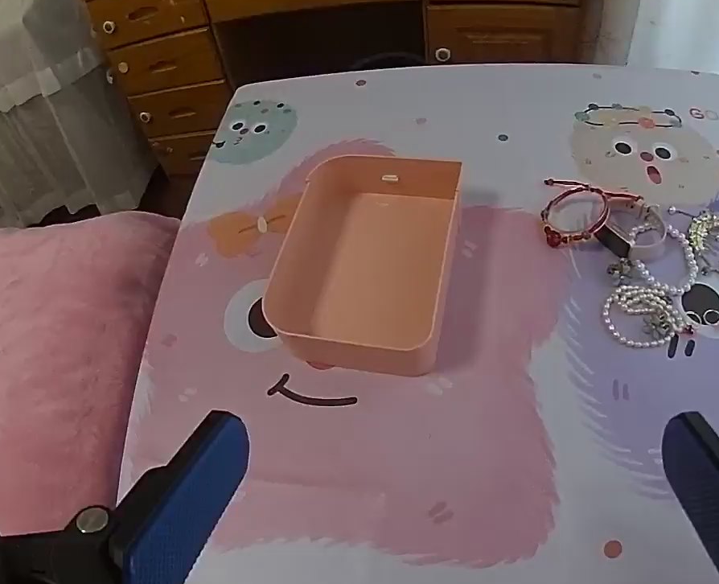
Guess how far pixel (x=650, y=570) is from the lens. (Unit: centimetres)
24.7 centimetres.

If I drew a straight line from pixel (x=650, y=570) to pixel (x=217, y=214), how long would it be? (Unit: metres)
0.488 metres.

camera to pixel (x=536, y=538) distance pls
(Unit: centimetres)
28.0 centimetres.

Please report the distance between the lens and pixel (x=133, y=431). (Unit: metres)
0.376 metres.

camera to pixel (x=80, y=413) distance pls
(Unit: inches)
22.7 inches.

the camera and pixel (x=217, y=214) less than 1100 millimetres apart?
Yep.

